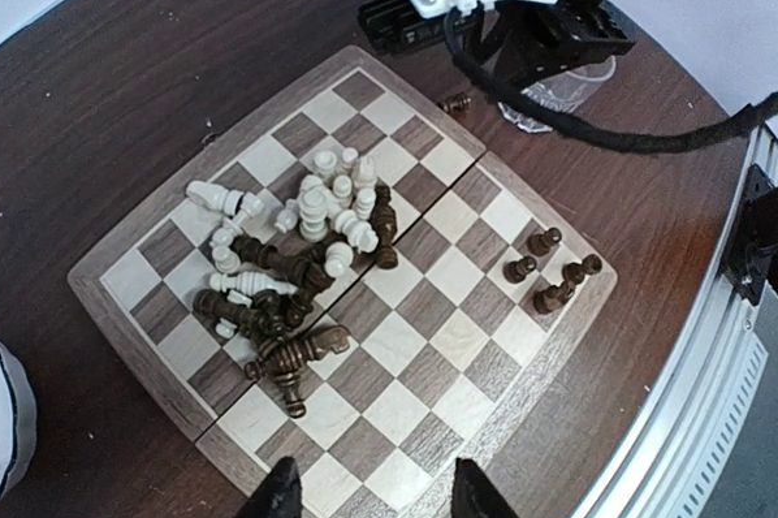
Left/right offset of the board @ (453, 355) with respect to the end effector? right 4.7 cm
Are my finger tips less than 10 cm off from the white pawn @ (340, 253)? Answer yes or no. no
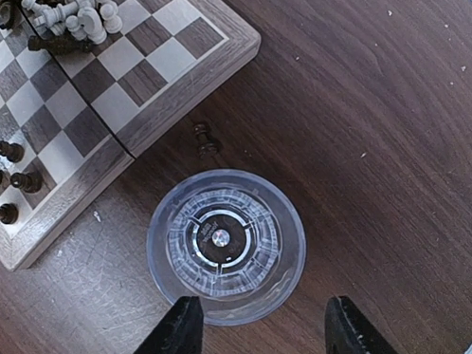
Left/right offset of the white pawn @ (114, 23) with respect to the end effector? left 12.1 cm
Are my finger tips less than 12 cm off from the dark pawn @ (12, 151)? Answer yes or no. no
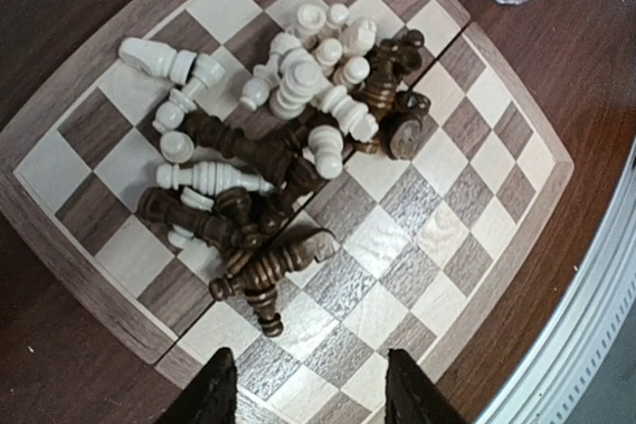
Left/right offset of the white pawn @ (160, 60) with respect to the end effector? left 7.2 cm
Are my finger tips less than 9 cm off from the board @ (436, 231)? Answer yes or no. no
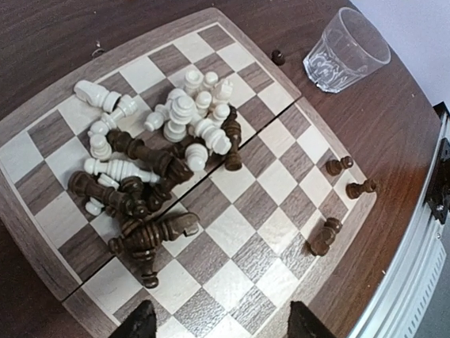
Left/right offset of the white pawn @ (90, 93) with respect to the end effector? left 10.0 cm
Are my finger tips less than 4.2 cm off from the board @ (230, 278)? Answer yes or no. no
